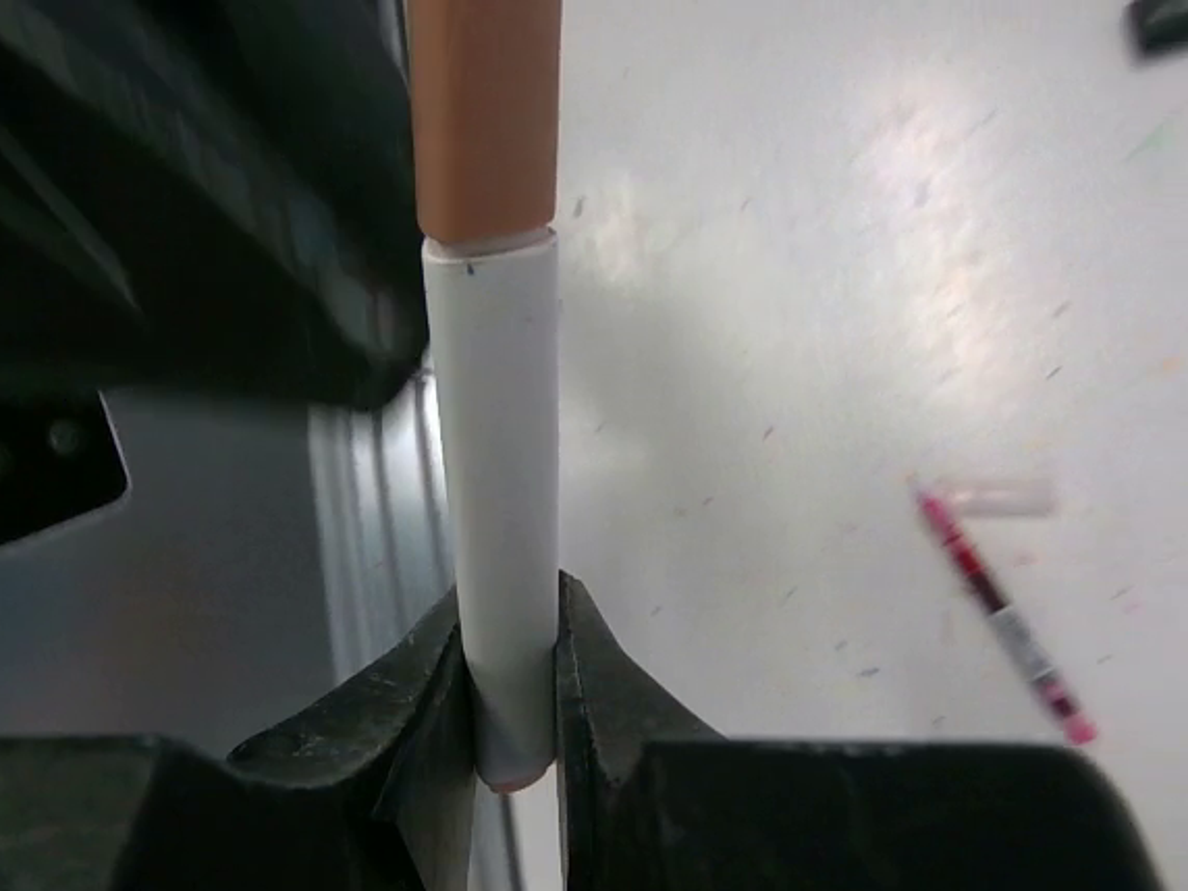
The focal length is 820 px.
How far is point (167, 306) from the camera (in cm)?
8.8
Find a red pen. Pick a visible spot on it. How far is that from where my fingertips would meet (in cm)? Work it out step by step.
Where the fingertips would meet: pixel (517, 595), depth ≈ 14.9 cm
Red pen: pixel (1014, 634), depth ≈ 33.0 cm
Ahead = object depth - fingertip depth = 33.0 - 14.9 = 18.1 cm
Right of the fingertips ≈ 19.6 cm
Down from the fingertips ≈ 3.9 cm
Straight-line distance = sqrt(ahead^2 + right^2 + down^2) = sqrt(18.1^2 + 19.6^2 + 3.9^2) = 27.0 cm
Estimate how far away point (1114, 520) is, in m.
0.324
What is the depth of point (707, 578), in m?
0.384
